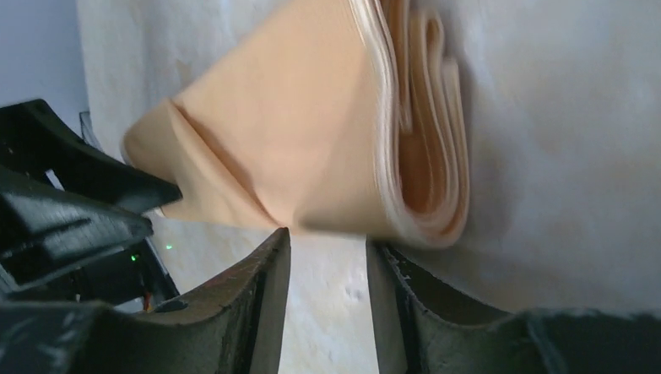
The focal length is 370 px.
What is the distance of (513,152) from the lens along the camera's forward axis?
0.10 m

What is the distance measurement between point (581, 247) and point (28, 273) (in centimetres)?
27.8

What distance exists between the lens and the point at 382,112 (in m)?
0.11

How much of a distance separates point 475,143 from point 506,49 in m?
0.03

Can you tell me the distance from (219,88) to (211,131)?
0.03 meters

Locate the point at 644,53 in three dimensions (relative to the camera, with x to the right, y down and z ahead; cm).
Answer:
(6.8, -2.9, 7.6)

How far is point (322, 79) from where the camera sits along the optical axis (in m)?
0.14

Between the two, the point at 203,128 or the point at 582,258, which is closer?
the point at 582,258

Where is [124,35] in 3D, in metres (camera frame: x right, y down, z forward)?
(-0.189, -0.140, 0.336)

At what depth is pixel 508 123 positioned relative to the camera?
10.1cm

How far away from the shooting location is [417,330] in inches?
2.45

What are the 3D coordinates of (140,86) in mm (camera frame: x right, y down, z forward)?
(-173, -92, 334)

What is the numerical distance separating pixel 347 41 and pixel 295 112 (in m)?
0.04

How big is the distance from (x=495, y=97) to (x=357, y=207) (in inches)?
2.22

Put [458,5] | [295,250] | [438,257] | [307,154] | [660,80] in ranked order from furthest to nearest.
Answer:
[295,250], [307,154], [438,257], [458,5], [660,80]

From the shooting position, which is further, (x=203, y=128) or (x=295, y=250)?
(x=203, y=128)

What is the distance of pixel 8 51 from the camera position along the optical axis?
1.622 ft

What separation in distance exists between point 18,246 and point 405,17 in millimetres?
249

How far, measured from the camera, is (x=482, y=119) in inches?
4.18

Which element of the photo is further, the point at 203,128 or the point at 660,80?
the point at 203,128

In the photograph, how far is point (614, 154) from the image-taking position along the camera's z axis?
0.276ft

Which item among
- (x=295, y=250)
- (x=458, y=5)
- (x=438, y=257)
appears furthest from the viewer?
(x=295, y=250)

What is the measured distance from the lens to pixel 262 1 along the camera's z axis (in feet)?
0.56
